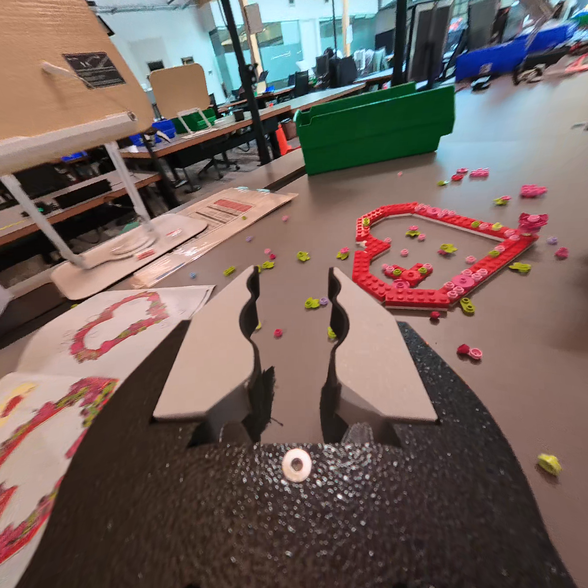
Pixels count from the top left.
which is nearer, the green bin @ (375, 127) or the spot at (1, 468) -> The nearer one is the spot at (1, 468).
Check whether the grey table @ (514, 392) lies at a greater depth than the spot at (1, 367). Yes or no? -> no
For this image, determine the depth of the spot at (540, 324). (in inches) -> Somewhere near 7.0 in.
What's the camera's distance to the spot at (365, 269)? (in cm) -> 24.4 cm, roughly.
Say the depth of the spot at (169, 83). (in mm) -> Roughly 1444 mm.
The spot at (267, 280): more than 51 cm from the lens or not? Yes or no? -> no
